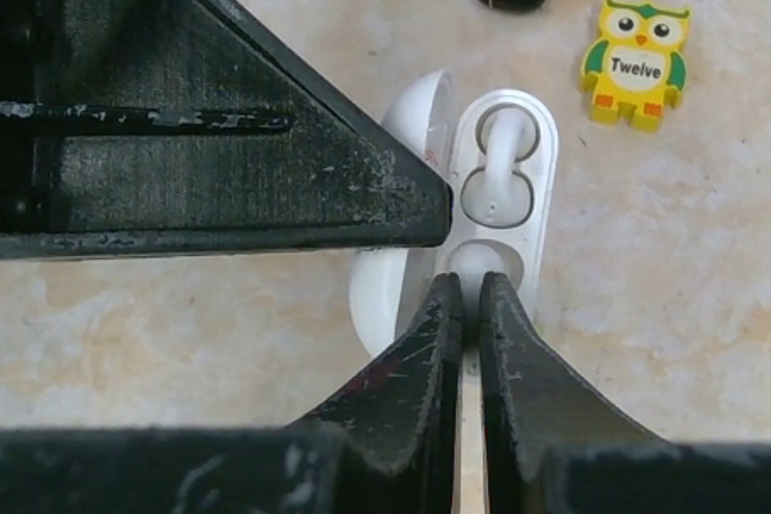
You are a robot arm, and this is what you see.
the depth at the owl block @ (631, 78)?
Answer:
around 38.0 cm
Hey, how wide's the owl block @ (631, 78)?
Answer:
around 5.2 cm
